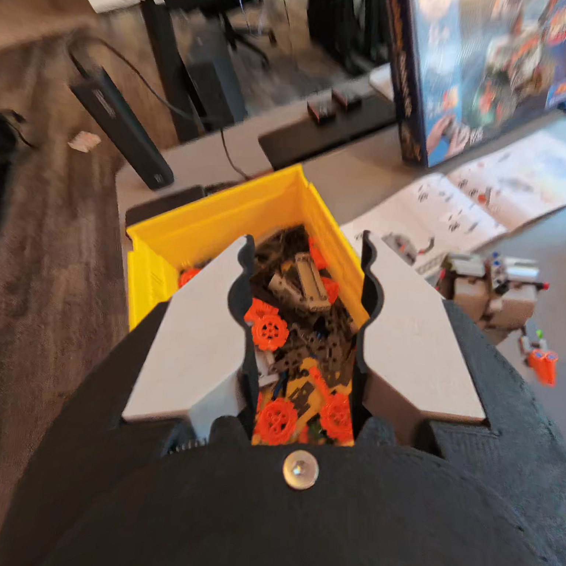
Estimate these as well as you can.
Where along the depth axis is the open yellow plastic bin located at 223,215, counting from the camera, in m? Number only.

0.367

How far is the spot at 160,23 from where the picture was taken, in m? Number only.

1.260

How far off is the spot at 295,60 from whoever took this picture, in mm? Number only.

2061

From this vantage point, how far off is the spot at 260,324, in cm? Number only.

33.2

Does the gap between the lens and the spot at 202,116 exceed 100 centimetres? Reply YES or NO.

YES

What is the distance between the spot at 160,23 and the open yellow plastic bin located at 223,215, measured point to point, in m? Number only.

1.444

